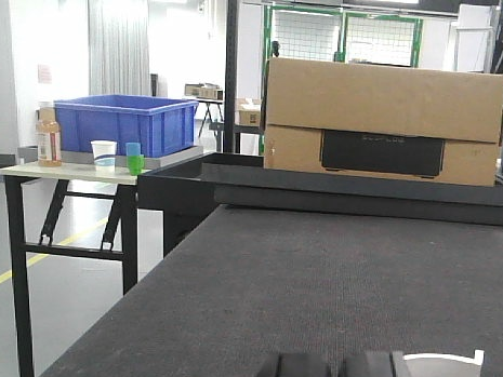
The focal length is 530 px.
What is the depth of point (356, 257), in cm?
77.8
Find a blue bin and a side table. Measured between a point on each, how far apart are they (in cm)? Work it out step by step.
Blue bin: at (127, 123), depth ≈ 152.5 cm
Side table: at (35, 169), depth ≈ 142.9 cm
Difference in the image plane ≈ 25.1 cm
Depth difference = 152.5 - 142.9 = 9.6 cm
Straight-line distance = √(difference in the image plane² + depth difference²) = √(25.1² + 9.6²) = 26.9 cm
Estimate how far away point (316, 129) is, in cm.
101.6
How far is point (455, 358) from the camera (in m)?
0.461
